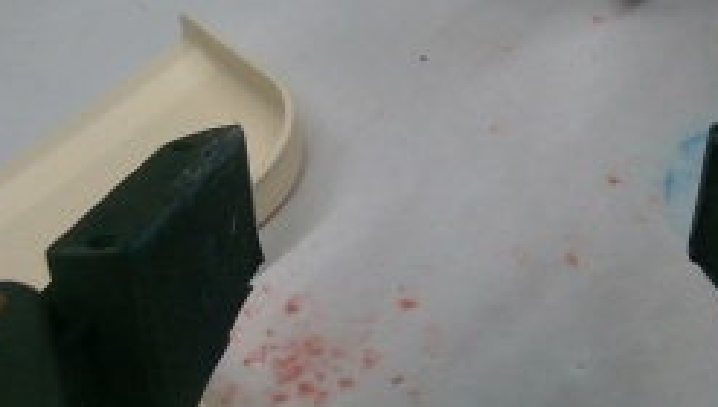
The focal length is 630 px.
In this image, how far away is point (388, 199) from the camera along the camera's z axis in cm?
19.3

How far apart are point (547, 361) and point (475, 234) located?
0.043 metres

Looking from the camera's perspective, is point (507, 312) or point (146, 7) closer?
point (507, 312)

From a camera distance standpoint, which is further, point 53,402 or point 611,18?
point 611,18

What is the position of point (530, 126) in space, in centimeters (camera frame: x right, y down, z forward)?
(5.5, -2.4, 19.6)

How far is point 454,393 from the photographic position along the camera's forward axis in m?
0.153

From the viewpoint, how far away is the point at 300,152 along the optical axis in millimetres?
206

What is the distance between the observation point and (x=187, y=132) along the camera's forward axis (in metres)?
0.233

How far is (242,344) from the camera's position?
0.580ft

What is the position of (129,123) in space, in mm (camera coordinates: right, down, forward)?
(-83, -29, 243)

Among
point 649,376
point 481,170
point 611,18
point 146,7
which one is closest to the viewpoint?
point 649,376

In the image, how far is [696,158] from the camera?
173 mm

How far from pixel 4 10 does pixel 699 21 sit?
305 mm

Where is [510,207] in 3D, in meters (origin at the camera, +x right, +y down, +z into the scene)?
(0.044, 0.001, 0.180)

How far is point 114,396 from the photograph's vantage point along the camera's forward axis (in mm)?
82

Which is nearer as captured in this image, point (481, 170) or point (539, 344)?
point (539, 344)

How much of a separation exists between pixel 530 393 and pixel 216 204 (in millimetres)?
92

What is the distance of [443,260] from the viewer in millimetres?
176

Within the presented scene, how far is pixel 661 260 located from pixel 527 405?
0.053m

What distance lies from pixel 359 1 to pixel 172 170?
18.1 centimetres

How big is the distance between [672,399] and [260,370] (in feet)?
0.340

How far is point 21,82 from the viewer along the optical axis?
0.917 feet

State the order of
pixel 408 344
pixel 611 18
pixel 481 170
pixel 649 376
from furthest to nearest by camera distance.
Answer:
pixel 611 18 > pixel 481 170 > pixel 408 344 > pixel 649 376
